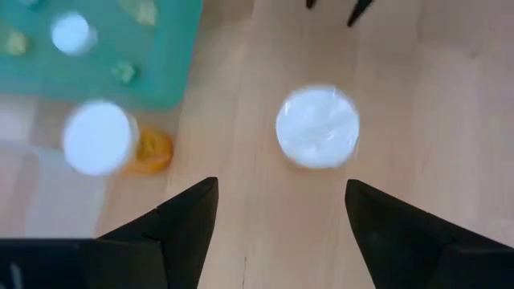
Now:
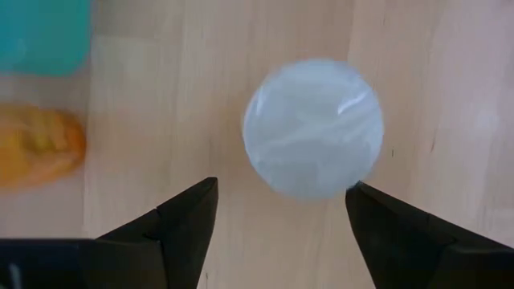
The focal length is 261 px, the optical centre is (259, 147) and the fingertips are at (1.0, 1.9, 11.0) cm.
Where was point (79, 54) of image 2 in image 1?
[177, 97]
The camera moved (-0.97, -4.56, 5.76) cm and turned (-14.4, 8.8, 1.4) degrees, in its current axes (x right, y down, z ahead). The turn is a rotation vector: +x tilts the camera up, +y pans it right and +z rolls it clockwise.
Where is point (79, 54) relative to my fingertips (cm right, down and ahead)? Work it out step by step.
In image 1: (177, 97)
Lens distortion: small
Corrected for the turn = (177, 97) rotated by (14.4, -8.8, -1.4) degrees = (118, 21)
Parallax in x = 118 - 79 = 39 px
Pixels from centre = 118 - 259 = -141 px
Depth = (focal length * move right - pixels from centre * move ahead) / parallax = (261 * (-0.97) - (-141) * 5.76) / 39 = (-253.17 - (-812.16)) / 39 = 558.99 / 39 = 14.3 cm
Right of the camera = (x - centre x) * depth / focal length = (79 - 259) * 14.3 / 261 = -9.9 cm
Down from the camera = (y - centre y) * depth / focal length = (54 - 147) * 14.3 / 261 = -5.1 cm
From the fingertips = (right, down, depth) - fingertips = (-9.9, -5.1, 14.3) - (1.0, 1.9, 11.0) = (-10.9, -7.0, 3.3) cm
Would closing now pinch that exact spot? no
